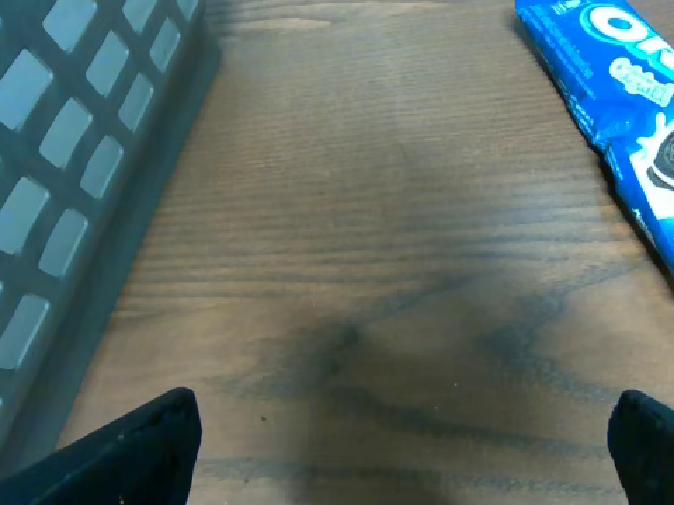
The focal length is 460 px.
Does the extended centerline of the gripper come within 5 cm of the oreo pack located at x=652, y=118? no
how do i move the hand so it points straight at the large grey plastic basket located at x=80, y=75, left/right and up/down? left 12.0 cm / up 5.8 cm
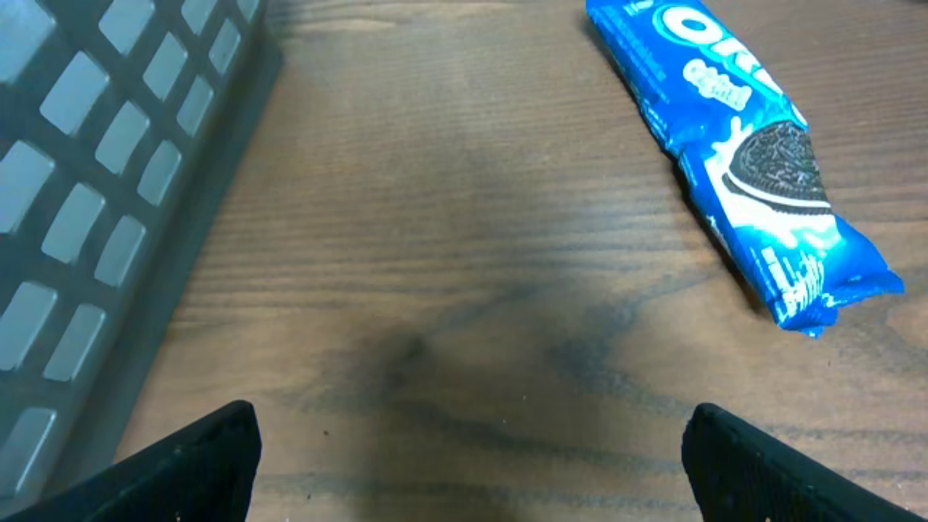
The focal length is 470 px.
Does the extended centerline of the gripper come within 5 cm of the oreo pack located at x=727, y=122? no
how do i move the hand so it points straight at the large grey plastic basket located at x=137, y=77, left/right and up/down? left 11.9 cm / up 5.8 cm
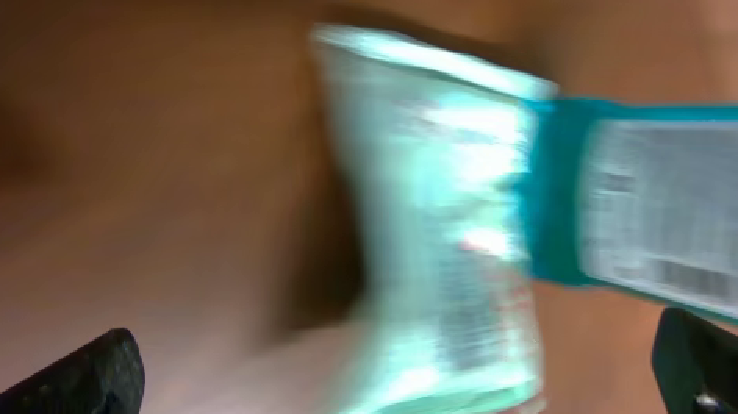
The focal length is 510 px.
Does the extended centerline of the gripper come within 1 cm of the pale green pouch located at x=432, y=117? no
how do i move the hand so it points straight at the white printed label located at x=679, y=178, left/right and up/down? right 9.2 cm / up 0.5 cm
